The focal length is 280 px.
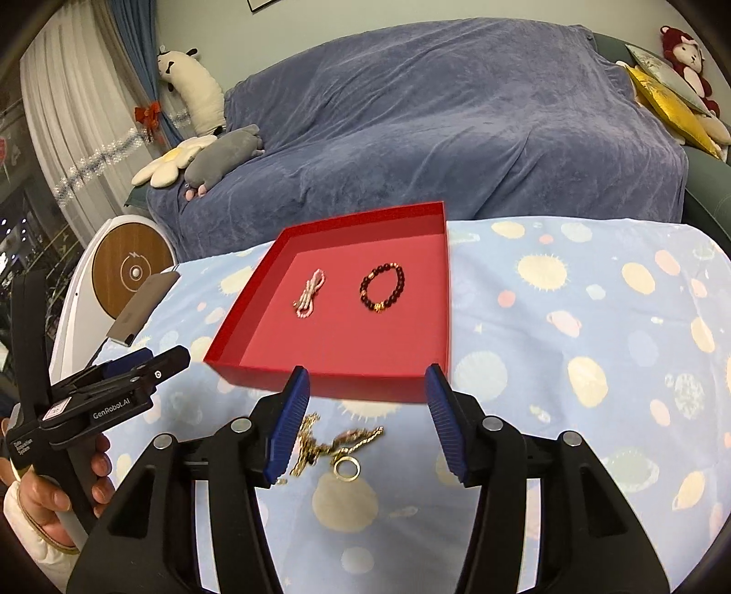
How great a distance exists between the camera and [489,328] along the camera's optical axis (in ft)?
0.815

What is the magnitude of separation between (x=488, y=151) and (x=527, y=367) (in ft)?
2.177

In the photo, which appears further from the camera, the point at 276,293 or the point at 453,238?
the point at 276,293

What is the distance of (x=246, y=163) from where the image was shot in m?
1.109

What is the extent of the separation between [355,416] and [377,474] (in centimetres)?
5.6

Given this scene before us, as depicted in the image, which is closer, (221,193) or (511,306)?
(511,306)

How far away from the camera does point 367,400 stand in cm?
22.7

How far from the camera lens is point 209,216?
998 mm

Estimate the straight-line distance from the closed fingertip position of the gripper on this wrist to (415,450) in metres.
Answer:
0.109

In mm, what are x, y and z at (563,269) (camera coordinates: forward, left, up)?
(268, -229, 32)

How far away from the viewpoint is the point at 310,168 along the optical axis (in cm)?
84.1

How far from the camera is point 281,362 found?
0.290m

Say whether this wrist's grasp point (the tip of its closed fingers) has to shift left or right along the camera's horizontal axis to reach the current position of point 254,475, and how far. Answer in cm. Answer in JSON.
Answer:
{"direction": "left", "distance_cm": 3.1}

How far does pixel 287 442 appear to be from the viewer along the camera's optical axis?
0.258 feet

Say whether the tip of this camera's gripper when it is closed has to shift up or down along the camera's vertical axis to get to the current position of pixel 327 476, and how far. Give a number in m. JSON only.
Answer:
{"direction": "down", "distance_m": 0.108}

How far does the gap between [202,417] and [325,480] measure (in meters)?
0.168

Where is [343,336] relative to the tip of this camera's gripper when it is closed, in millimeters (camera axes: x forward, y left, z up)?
(163, 24, -5)

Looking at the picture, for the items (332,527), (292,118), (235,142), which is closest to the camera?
(332,527)

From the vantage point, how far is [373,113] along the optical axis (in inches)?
37.75

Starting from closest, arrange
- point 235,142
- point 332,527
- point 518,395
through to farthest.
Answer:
point 332,527 → point 518,395 → point 235,142

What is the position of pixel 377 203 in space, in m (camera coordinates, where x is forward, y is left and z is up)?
(0.807, -0.035, 0.277)

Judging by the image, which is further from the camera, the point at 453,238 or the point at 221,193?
the point at 221,193

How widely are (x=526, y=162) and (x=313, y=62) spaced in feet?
3.794

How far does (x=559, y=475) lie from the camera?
5.1 cm

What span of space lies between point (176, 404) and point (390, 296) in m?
0.303

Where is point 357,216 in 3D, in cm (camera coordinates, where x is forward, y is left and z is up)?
(37.4, 1.1, 11.0)

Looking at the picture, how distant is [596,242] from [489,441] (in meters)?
0.358
